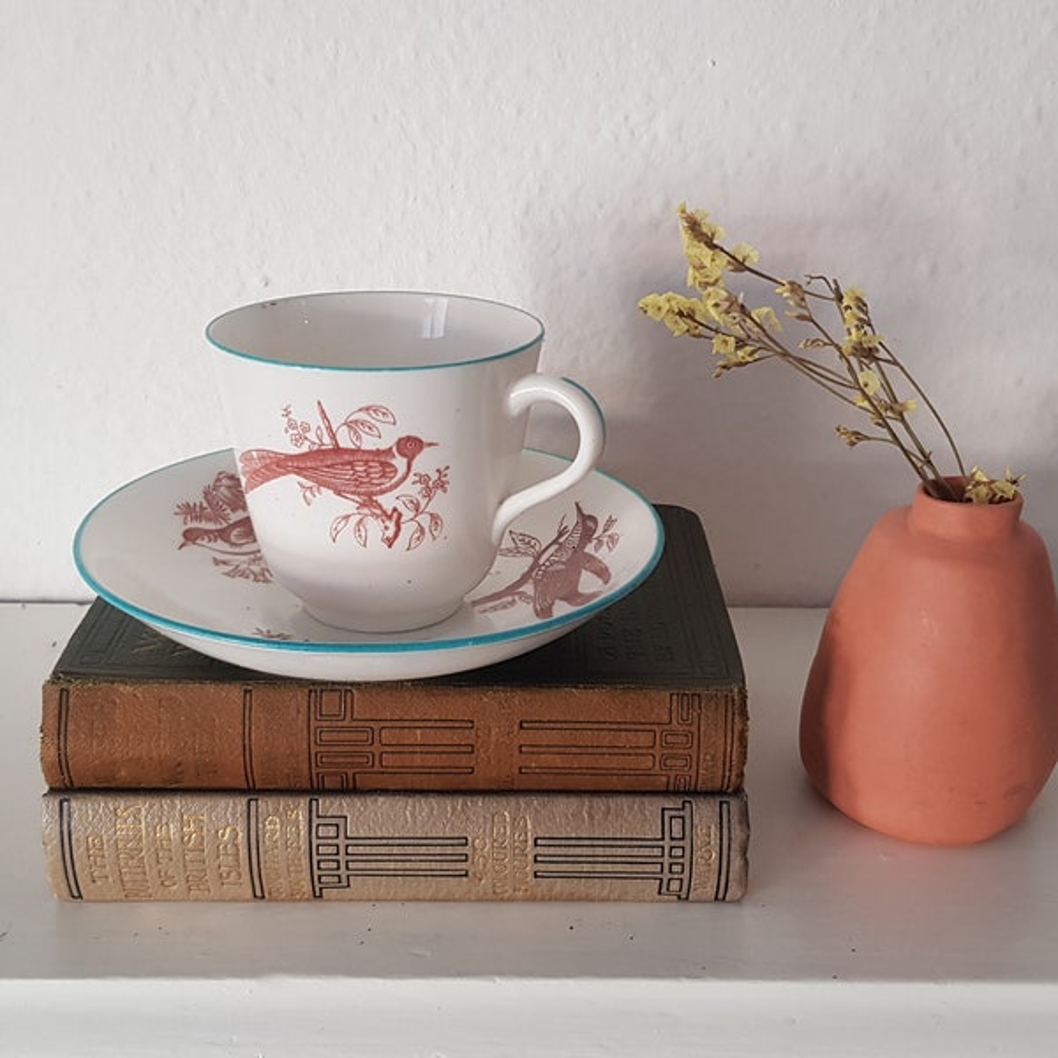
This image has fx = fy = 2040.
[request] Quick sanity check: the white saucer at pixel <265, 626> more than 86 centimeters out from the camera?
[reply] no
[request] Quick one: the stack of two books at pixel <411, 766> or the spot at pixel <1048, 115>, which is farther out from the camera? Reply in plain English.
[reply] Of the spot at pixel <1048, 115> and the stack of two books at pixel <411, 766>, the one farther from the camera is the spot at pixel <1048, 115>.
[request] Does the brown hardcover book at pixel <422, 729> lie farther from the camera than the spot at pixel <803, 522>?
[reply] no
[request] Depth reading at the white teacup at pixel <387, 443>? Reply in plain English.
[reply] The range from the camera to the white teacup at pixel <387, 443> is 46.5 centimeters.
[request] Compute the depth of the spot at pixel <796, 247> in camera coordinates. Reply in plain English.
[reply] As far as I can tell, the spot at pixel <796, 247> is 58.5 centimeters from the camera.
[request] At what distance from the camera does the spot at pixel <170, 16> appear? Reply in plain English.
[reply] The distance between the lens and the spot at pixel <170, 16> is 56.2 centimeters.
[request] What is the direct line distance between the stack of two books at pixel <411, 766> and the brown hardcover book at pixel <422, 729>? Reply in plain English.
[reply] As the crow flies, the stack of two books at pixel <411, 766> to the brown hardcover book at pixel <422, 729> is 0.9 centimeters.
